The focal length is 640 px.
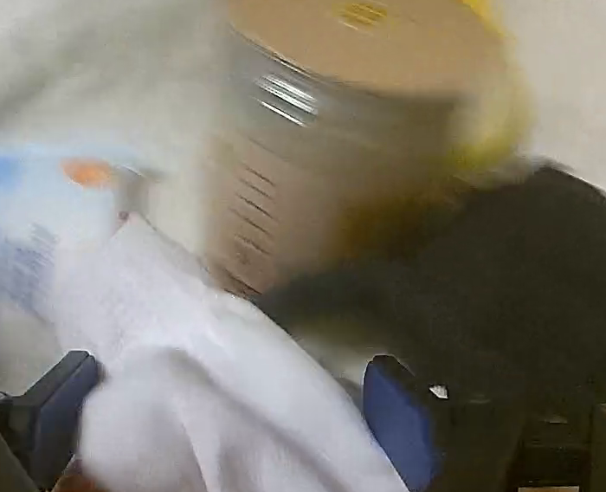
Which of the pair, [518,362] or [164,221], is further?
[164,221]

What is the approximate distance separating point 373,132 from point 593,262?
0.278ft

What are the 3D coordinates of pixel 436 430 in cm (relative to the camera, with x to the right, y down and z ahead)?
(2.1, 2.8, 9.5)

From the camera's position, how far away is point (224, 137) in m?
0.18

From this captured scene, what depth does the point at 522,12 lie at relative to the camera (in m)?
0.31

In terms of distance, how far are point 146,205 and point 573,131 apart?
20.9 cm

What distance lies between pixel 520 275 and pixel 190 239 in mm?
126

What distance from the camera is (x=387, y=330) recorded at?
19.1 cm

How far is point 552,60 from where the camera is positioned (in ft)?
1.01

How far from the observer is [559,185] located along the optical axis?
0.20m

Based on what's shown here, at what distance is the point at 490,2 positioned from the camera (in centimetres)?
31.9

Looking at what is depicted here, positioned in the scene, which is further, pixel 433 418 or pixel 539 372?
pixel 539 372

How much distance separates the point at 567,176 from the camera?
0.20m

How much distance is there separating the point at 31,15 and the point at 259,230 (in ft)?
0.55

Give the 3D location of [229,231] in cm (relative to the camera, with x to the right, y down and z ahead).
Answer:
(-2.3, -0.5, 20.5)

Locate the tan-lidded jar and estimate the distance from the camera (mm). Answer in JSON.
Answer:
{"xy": [307, 113], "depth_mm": 162}

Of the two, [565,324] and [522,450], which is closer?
[522,450]

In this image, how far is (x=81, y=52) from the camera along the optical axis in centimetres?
26.7
